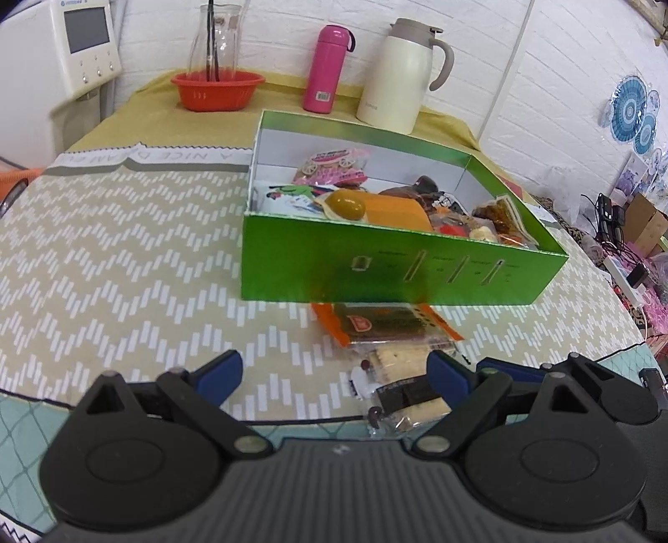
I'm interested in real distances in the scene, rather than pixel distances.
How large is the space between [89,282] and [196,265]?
8.7 cm

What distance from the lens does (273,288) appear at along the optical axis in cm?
19.7

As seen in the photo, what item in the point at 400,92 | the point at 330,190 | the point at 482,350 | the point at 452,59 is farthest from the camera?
the point at 400,92

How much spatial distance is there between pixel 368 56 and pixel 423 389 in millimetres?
697

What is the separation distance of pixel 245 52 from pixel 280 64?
0.086 m

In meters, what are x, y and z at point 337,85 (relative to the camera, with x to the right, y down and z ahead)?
(-0.016, -0.437, 0.614)

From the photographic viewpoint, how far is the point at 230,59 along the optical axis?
44.7cm

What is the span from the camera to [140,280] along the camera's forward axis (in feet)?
0.610

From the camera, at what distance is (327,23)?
1.653 ft

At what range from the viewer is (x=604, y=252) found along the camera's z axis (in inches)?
28.24

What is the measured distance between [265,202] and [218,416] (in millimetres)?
184

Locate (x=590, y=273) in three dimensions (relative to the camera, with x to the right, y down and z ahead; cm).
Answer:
(40.9, -0.7, 39.7)

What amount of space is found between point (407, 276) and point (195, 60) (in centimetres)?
54.0

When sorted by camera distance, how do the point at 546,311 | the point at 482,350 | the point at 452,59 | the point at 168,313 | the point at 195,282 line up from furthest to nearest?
the point at 452,59 > the point at 546,311 > the point at 482,350 > the point at 195,282 > the point at 168,313

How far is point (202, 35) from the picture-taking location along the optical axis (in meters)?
0.375

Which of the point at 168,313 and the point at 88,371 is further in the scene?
the point at 168,313

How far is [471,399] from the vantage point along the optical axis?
3.02 inches

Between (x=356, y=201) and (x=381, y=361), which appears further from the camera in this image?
(x=356, y=201)

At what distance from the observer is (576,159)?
0.852m

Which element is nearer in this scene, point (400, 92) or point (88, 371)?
point (88, 371)

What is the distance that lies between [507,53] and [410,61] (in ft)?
1.152

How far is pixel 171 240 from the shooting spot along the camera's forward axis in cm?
22.1

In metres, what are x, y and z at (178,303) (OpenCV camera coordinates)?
(-0.109, 0.017, 0.183)
